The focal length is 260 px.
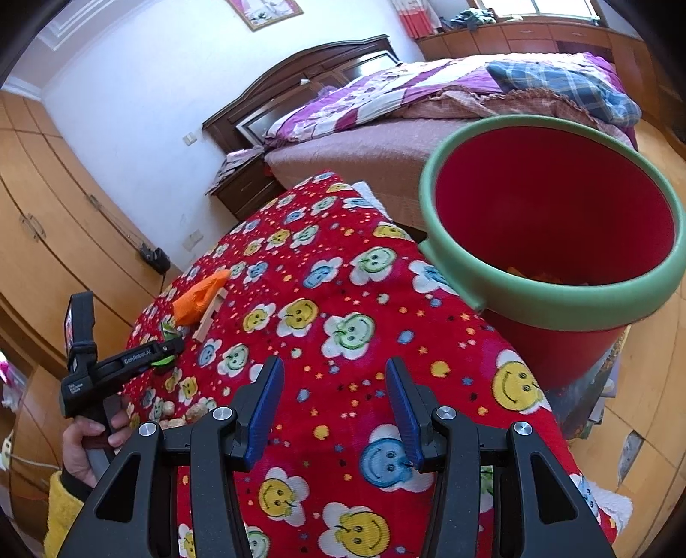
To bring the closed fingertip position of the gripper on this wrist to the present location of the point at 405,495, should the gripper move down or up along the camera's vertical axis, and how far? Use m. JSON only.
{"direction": "down", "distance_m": 0.055}

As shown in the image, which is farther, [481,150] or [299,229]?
[299,229]

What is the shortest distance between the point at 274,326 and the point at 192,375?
4.64 inches

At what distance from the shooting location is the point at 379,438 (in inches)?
4.63

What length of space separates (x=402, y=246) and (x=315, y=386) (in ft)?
0.389

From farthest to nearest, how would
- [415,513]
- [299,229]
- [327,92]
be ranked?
[327,92] → [299,229] → [415,513]

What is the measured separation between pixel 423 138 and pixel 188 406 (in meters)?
0.745

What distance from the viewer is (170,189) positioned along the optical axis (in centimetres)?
165.0

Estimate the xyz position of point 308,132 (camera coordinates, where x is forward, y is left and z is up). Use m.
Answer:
(1.291, 0.160, 0.905)

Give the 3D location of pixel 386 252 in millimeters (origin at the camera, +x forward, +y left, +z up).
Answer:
(195, -37, 31)

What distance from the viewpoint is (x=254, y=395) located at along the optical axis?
8.8 cm

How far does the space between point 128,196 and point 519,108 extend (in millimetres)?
2322

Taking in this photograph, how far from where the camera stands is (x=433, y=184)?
0.666 feet

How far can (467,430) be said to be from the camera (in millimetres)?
67

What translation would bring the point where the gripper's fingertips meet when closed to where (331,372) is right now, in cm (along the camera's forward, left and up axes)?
(3.1, 0.5, -1.2)

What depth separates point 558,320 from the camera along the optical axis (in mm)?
100

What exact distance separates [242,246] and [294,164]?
3.530 ft

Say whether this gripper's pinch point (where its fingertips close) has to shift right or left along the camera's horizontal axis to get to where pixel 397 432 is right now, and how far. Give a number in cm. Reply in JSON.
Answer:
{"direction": "right", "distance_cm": 2.8}

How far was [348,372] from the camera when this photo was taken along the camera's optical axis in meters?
0.154

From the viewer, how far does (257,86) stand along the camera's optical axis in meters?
1.584

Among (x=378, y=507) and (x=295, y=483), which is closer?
(x=378, y=507)

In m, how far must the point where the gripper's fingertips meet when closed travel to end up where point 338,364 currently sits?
0.033

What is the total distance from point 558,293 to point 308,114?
183.0 cm

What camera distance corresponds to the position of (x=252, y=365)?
20.2cm

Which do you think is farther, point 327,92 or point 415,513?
point 327,92

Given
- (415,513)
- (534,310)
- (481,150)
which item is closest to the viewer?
(415,513)

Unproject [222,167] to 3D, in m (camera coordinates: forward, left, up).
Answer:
(1.716, 0.869, 0.957)
